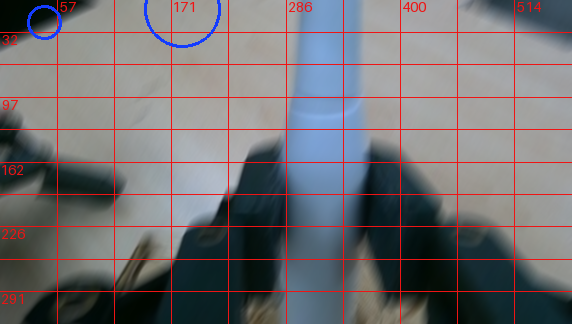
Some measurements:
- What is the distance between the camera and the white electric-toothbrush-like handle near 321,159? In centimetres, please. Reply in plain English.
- It's roughly 8.3 cm from the lens.
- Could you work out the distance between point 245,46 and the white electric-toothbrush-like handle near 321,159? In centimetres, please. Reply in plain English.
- It's about 25.2 cm.
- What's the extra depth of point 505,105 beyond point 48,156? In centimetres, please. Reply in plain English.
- About 6.9 cm.
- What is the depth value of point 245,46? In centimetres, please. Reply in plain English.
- Approximately 31.0 cm.
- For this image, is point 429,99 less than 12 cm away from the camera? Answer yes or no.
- No
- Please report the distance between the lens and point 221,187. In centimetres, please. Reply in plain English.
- Maybe 23.3 cm.
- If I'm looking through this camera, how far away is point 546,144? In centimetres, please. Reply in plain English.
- 24.4 cm or so.
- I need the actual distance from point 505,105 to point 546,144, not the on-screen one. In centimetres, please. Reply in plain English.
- ~4.0 cm
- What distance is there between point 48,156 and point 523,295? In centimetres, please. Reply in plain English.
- Looks like 22.0 cm.
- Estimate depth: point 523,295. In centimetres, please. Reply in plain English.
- Its depth is about 5.3 cm.
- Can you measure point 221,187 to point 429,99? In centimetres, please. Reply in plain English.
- Best guess: 16.9 cm.
